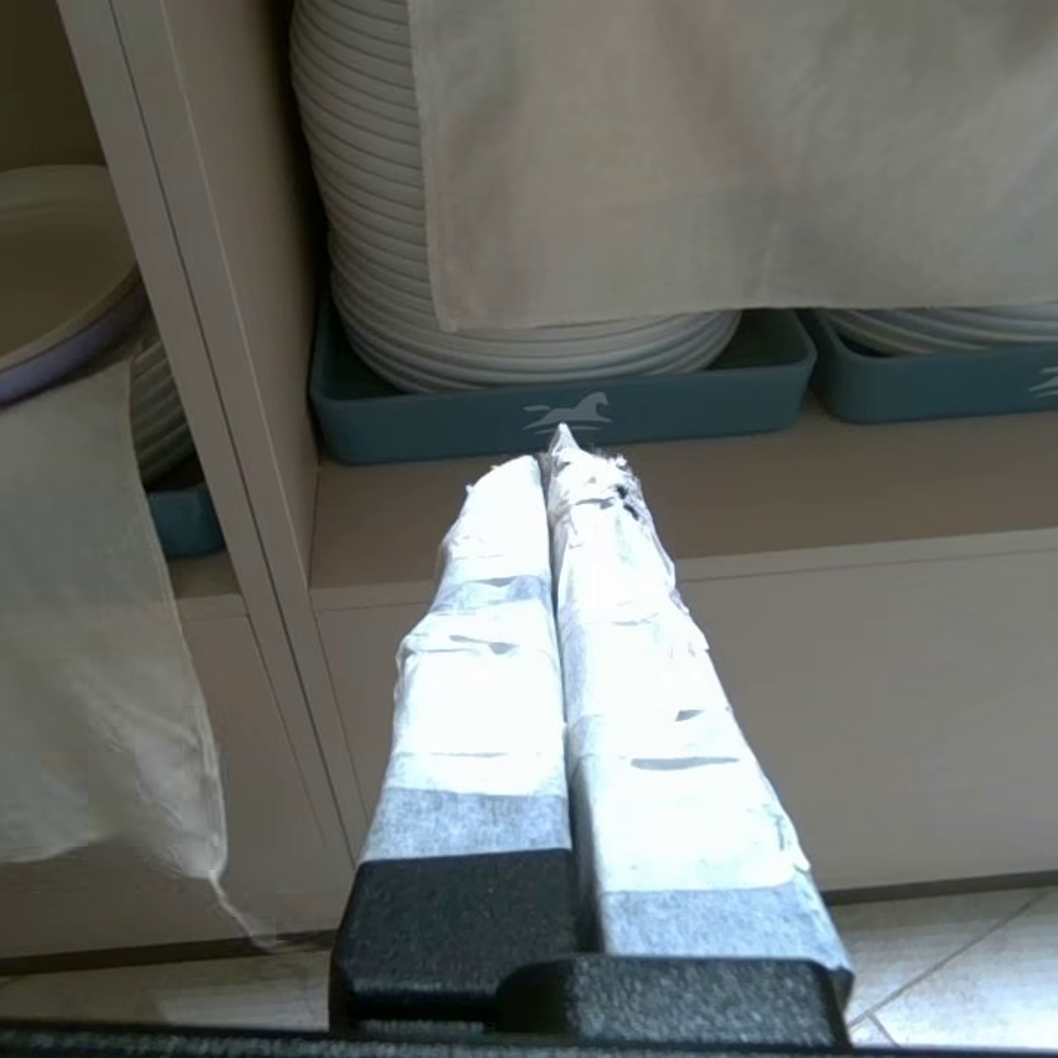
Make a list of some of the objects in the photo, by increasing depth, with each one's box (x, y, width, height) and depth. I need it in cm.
- white plate stack: [292, 0, 446, 391], 39.0 cm
- teal tray: [147, 457, 78, 103], 41.9 cm
- white plate stack: [126, 313, 66, 172], 42.9 cm
- teal tray: [310, 300, 507, 164], 46.1 cm

